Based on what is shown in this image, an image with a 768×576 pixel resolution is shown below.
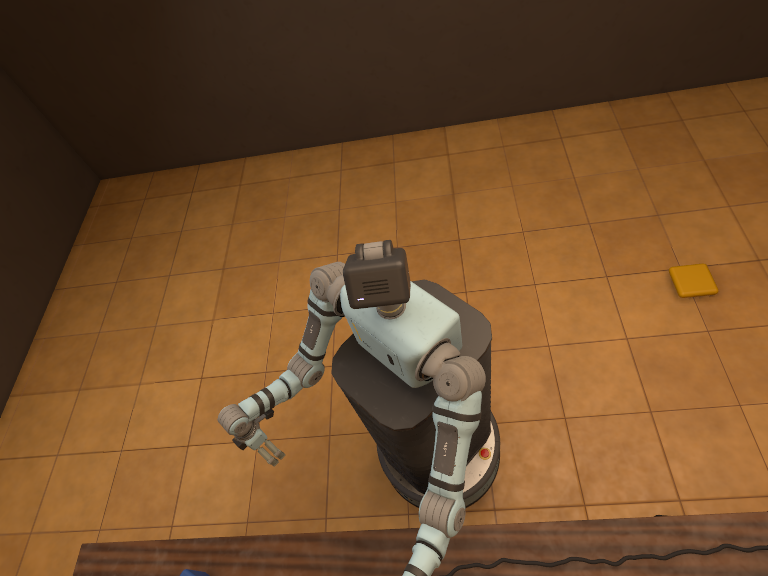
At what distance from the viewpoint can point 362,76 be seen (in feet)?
10.14

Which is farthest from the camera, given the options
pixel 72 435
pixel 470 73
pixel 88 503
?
pixel 470 73

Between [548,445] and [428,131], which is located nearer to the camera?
[548,445]

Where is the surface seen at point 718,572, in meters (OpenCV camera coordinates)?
(0.819, 0.696, 1.217)

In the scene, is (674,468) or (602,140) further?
(602,140)

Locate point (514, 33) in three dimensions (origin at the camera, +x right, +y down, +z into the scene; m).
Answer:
(0.756, -1.475, 2.882)

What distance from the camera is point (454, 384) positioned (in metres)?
1.04

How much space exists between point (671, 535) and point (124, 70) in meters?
3.51

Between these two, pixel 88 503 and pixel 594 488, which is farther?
pixel 88 503

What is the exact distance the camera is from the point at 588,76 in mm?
3120

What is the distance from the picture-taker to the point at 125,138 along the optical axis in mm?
3452

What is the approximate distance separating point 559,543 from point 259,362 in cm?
176.8

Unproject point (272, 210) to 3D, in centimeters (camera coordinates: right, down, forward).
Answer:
(-73.1, -50.8, 326.2)

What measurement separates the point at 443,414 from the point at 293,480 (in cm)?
145.5

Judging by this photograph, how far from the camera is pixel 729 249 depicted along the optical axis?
8.295 feet

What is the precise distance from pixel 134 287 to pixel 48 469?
1100mm

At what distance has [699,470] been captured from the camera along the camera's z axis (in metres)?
2.01

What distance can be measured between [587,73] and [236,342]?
267.4 cm

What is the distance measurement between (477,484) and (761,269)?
179.7 cm

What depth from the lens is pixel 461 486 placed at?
1067mm

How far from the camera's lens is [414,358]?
3.563 feet

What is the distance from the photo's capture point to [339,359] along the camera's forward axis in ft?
4.49

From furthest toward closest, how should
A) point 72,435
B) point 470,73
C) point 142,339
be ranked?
point 470,73
point 142,339
point 72,435
